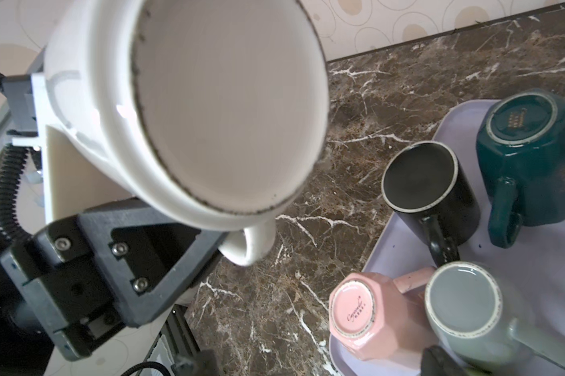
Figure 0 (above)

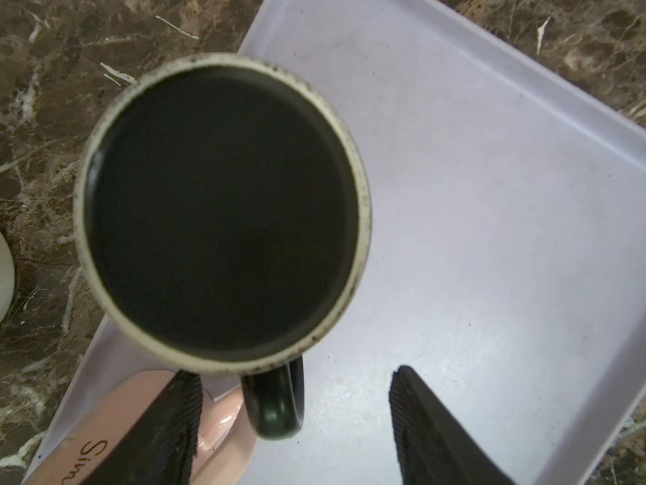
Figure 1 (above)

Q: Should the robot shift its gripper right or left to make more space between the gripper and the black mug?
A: right
